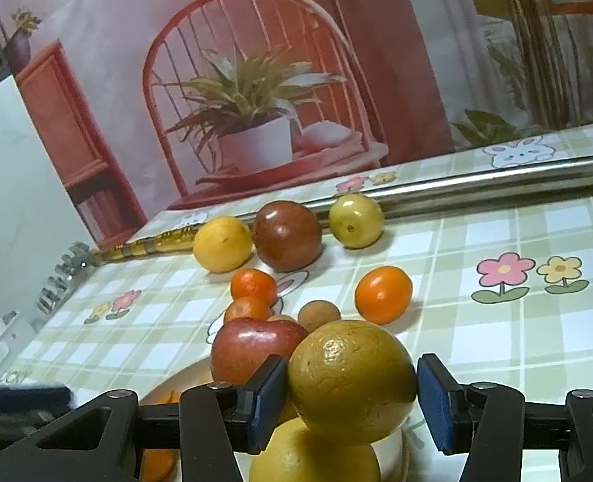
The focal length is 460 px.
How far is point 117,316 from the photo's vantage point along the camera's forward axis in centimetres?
48.7

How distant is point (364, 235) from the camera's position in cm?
38.6

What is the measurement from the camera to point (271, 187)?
0.85 m

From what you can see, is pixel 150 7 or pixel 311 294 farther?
pixel 150 7

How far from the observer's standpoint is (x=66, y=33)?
793 millimetres

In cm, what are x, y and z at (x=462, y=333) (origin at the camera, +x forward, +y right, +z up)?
(26.1, 10.0, -5.6)

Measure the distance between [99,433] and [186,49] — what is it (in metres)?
0.79

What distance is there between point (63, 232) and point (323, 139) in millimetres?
1048

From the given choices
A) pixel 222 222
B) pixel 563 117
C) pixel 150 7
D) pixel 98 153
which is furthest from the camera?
pixel 98 153

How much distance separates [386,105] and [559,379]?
0.60 metres

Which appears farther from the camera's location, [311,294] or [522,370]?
[311,294]

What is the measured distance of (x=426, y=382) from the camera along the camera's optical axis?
0.12 m

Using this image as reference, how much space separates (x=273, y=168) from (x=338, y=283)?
0.50 metres

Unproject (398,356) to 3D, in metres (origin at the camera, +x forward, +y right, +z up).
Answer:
(0.132, 0.030, -0.035)

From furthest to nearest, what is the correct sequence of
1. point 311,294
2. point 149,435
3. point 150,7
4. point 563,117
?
1. point 150,7
2. point 563,117
3. point 311,294
4. point 149,435

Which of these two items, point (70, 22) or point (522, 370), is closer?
point (522, 370)

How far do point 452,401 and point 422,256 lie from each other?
26.6 centimetres

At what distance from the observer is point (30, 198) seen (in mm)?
1345

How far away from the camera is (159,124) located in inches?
33.49

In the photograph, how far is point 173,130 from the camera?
0.85 meters

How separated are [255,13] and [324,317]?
58.0 centimetres

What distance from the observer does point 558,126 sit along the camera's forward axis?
632 mm

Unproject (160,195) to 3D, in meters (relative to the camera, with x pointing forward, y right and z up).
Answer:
(0.940, -0.288, 0.095)
